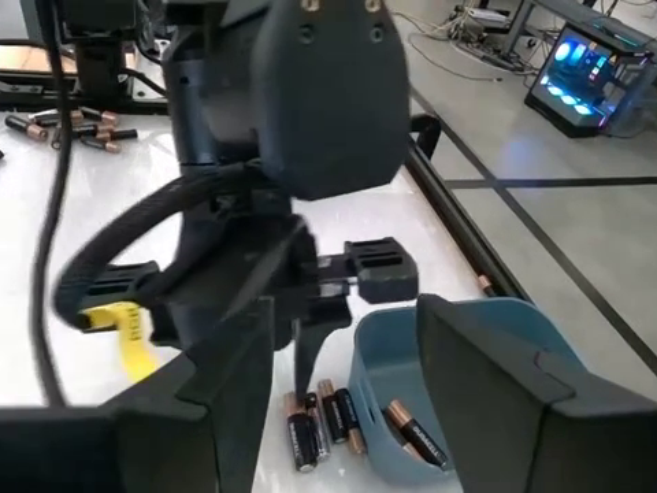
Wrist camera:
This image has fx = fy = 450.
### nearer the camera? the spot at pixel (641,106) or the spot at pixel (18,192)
The spot at pixel (18,192)

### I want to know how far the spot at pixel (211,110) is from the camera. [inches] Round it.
About 7 inches

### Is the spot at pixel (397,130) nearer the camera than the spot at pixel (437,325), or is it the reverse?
The spot at pixel (437,325)

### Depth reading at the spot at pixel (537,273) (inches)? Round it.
About 72 inches

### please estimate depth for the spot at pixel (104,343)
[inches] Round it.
About 12 inches

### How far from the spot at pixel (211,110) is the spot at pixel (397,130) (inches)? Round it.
About 3 inches

